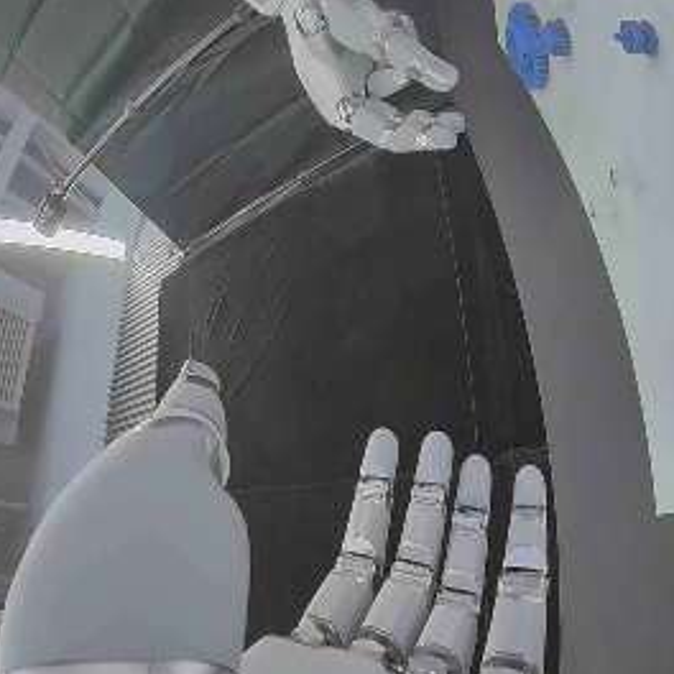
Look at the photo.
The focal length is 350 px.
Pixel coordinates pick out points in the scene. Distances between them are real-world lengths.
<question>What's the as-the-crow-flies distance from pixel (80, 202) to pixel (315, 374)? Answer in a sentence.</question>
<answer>That's roughly 203.5 cm.</answer>
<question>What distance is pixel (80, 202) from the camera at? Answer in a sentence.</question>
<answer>The camera is 190.4 cm from pixel (80, 202).</answer>
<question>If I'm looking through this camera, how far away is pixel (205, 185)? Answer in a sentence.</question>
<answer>The depth is 130.4 cm.</answer>
